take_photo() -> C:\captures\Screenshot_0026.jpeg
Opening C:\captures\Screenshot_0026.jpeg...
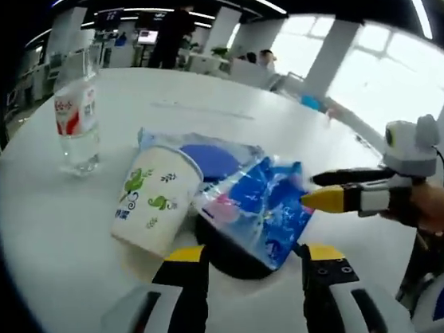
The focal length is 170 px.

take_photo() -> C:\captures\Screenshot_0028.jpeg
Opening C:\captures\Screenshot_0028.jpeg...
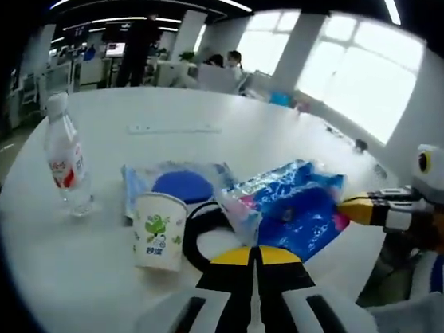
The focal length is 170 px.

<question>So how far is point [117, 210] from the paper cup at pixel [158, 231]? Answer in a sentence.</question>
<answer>Measured in 3D, the distance from point [117, 210] to the paper cup at pixel [158, 231] is 121 mm.</answer>
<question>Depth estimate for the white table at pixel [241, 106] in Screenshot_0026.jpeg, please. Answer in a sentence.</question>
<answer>The camera sees the white table at pixel [241, 106] in Screenshot_0026.jpeg at a depth of 560 mm.</answer>
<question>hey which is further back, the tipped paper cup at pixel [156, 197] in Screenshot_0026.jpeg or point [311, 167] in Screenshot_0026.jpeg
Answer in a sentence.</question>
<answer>Of the tipped paper cup at pixel [156, 197] in Screenshot_0026.jpeg and point [311, 167] in Screenshot_0026.jpeg, the one sitting further away is point [311, 167] in Screenshot_0026.jpeg.</answer>
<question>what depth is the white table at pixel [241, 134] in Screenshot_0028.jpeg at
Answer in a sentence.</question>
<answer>Along the camera's viewing axis, the white table at pixel [241, 134] in Screenshot_0028.jpeg is 574 mm out.</answer>
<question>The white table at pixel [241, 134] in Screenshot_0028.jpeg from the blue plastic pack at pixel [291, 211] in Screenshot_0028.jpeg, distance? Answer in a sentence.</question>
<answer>The vector from the white table at pixel [241, 134] in Screenshot_0028.jpeg to the blue plastic pack at pixel [291, 211] in Screenshot_0028.jpeg has a length of 457 mm.</answer>
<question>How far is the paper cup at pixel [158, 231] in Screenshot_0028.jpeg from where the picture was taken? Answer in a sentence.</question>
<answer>The paper cup at pixel [158, 231] in Screenshot_0028.jpeg lies at roughly 159 mm from the camera.</answer>
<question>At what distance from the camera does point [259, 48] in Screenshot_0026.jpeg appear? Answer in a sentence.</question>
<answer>Point [259, 48] in Screenshot_0026.jpeg appears at a camera distance of 3934 mm.</answer>
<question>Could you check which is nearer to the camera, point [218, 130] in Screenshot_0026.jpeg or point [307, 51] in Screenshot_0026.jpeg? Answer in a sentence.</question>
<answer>The nearer to the camera, of point [218, 130] in Screenshot_0026.jpeg and point [307, 51] in Screenshot_0026.jpeg, is point [218, 130] in Screenshot_0026.jpeg.</answer>
